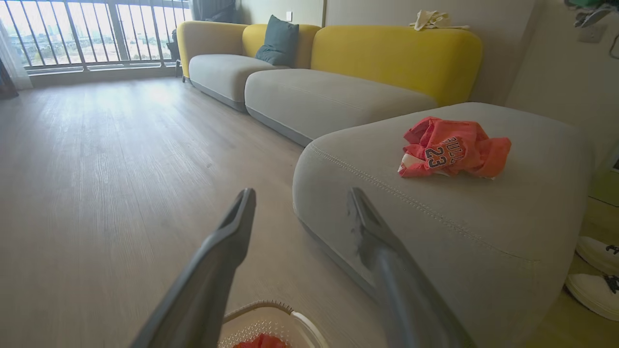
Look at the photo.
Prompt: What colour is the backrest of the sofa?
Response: Yellow

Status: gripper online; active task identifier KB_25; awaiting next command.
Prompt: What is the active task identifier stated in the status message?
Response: KB_25

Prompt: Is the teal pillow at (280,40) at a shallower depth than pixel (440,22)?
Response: no

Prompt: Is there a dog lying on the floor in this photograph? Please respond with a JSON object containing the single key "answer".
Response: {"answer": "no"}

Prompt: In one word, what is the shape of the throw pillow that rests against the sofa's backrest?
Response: Square

